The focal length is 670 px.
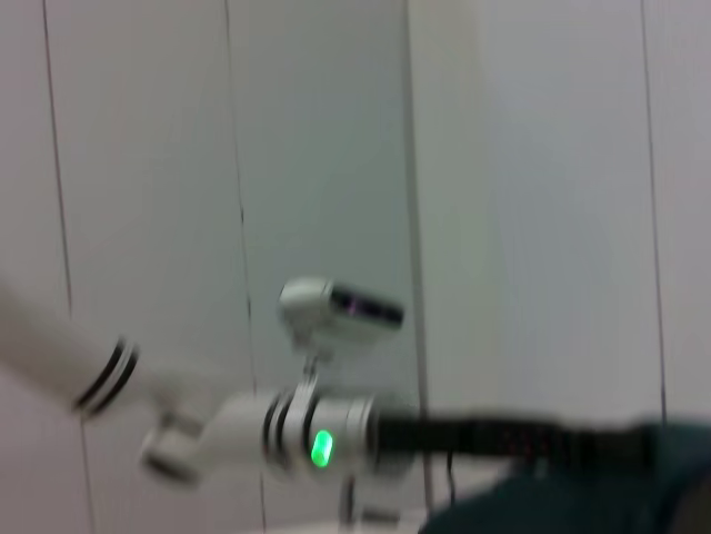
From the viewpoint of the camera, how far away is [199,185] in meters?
1.34

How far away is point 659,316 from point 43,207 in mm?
1153

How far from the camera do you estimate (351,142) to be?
1.33 m

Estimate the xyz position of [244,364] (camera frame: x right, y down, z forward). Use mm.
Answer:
(-245, 197, 1399)

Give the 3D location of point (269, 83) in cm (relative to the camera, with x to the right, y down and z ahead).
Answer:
(-18.2, -36.1, 131.6)

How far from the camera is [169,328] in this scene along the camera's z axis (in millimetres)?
1379

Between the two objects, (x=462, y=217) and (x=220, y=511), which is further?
(x=220, y=511)

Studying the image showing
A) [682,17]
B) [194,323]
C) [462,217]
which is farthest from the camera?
[194,323]

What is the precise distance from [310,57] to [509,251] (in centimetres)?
61.4

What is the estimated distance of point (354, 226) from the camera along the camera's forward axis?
1356 mm

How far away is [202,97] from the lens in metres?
1.32

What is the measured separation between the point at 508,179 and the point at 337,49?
552mm

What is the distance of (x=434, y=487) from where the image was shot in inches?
56.90

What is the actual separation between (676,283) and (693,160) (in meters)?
0.12

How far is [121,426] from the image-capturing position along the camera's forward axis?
140.6 cm

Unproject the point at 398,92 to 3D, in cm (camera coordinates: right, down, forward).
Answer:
(7.0, -34.6, 132.0)

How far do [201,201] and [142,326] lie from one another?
28.2 cm

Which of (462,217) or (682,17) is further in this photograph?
(462,217)

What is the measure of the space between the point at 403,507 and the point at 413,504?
0.02 meters

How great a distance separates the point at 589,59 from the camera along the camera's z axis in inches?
27.94

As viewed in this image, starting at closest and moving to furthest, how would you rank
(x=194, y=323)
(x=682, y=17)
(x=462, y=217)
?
(x=682, y=17)
(x=462, y=217)
(x=194, y=323)

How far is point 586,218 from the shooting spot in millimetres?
756

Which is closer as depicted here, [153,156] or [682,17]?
[682,17]
